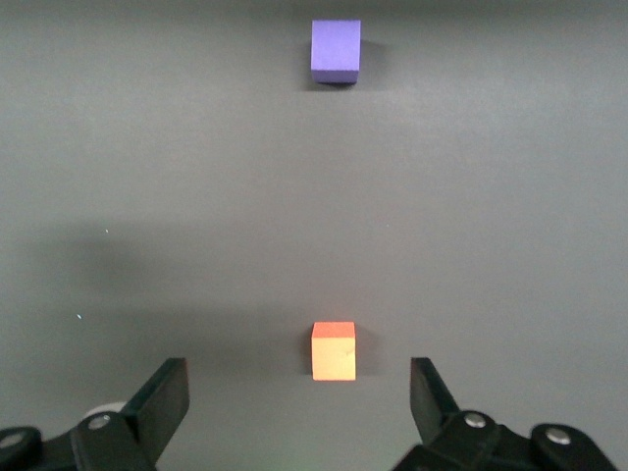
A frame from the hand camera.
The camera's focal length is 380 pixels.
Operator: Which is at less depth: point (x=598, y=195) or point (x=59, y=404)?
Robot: Point (x=598, y=195)
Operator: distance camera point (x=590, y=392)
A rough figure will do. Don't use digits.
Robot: Fifty-eight centimetres
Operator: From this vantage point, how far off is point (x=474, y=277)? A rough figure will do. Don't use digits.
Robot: Fifty-six centimetres
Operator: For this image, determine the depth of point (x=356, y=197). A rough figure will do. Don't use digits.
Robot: Fifty-six centimetres
